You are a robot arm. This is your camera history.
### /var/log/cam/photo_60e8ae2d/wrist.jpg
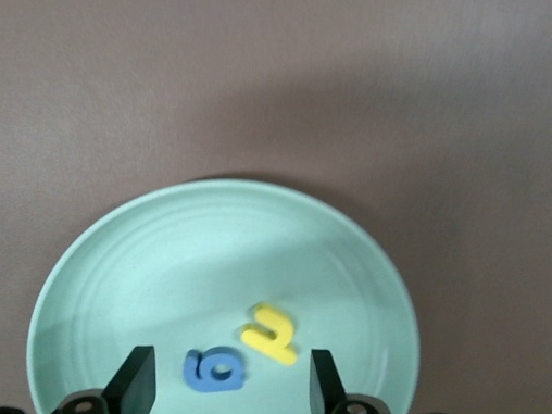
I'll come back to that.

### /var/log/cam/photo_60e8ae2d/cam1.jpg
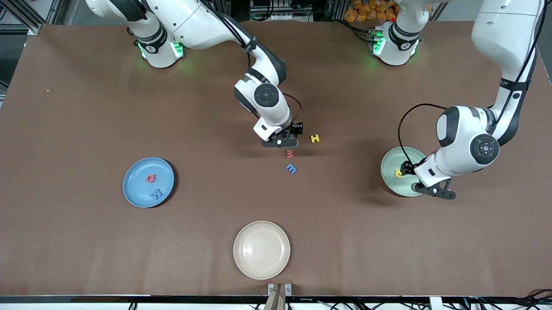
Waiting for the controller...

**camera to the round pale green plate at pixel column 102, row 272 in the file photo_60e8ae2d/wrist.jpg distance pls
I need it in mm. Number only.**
215

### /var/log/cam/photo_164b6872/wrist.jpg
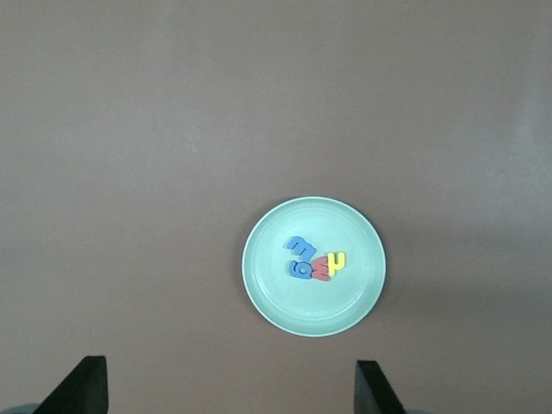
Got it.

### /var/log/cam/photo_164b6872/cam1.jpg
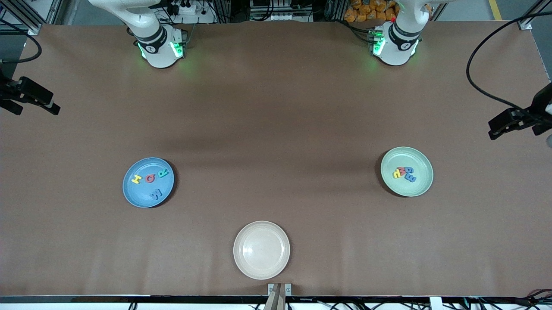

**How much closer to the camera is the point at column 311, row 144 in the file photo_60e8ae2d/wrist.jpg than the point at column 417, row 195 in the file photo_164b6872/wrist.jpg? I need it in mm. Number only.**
381

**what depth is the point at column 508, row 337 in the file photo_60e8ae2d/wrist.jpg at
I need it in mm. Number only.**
251

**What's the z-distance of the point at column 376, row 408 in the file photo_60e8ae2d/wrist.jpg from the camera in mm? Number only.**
116

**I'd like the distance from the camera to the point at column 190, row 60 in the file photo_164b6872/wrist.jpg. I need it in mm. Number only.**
613

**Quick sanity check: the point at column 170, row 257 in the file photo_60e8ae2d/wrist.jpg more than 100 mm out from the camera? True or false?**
True.

